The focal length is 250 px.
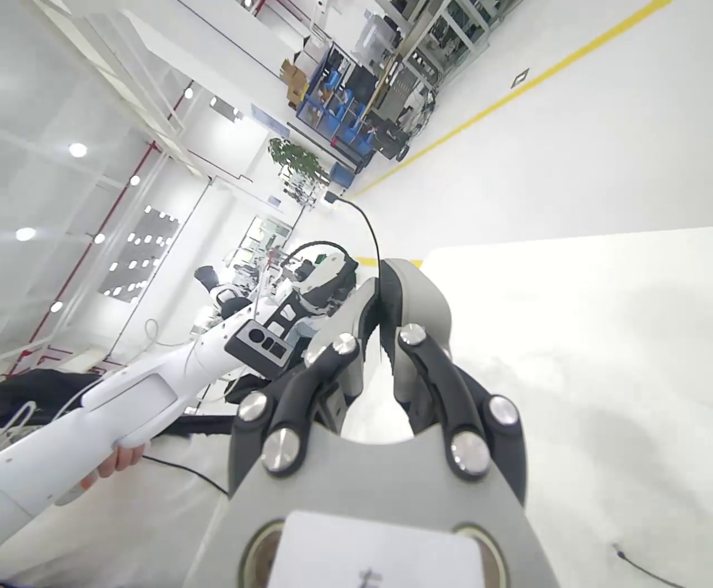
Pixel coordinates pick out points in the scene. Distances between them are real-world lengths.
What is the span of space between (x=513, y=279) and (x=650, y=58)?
1.607m

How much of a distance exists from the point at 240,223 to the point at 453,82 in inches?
245.19

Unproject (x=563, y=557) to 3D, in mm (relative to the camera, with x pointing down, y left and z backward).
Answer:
(277, -182, -242)

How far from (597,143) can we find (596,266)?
50.32 inches

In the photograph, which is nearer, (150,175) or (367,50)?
(367,50)

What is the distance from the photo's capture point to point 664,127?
969 millimetres

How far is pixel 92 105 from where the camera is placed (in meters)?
4.883

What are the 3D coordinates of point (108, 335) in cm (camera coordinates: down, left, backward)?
(153.9, 688.7, -635.3)

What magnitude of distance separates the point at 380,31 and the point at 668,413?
4.840 meters

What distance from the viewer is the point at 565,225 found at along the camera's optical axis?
1.143 metres

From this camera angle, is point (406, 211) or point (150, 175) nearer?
point (406, 211)

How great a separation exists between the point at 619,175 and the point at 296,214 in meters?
7.844

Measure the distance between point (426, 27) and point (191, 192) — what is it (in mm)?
6842

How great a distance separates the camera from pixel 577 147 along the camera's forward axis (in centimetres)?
126.1

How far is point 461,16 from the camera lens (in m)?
3.041

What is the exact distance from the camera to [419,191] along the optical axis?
8.772 ft

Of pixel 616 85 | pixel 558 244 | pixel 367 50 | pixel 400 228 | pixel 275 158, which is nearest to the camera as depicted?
pixel 558 244

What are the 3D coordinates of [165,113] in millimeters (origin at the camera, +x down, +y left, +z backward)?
(-4023, 5270, -6165)

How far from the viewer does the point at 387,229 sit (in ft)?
9.609

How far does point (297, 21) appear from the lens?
20.348 feet

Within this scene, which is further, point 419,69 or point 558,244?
point 419,69

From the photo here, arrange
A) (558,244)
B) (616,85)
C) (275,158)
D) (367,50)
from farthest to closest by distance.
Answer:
(275,158) → (367,50) → (616,85) → (558,244)

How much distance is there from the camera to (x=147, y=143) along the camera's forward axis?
6509 mm
